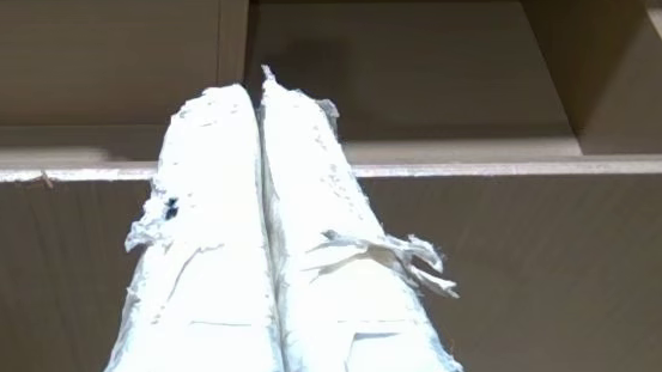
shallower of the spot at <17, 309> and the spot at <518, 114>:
The spot at <17, 309>
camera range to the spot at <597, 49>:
0.59 metres
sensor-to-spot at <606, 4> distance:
0.57 metres
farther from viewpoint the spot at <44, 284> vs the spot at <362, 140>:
The spot at <362, 140>
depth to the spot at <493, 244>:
0.35 metres
